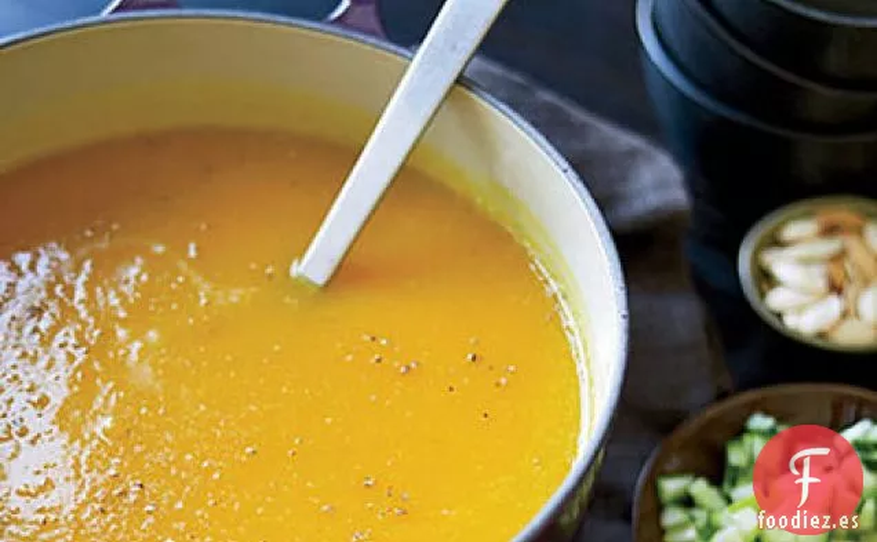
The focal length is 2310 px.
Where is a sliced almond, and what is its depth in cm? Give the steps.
Location: (801, 276)
Edges: (770, 268), (828, 283)
Apparent size = sqrt((828 - 770)**2 + (283 - 268)**2) = 60 px
Real size ~ 2.1 cm
Distance = focal length * real size / apparent size = 2310 * 2.1 / 60 = 80.8 cm
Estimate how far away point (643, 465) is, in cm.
77.2
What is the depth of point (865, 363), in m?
0.821
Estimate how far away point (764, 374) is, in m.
0.817
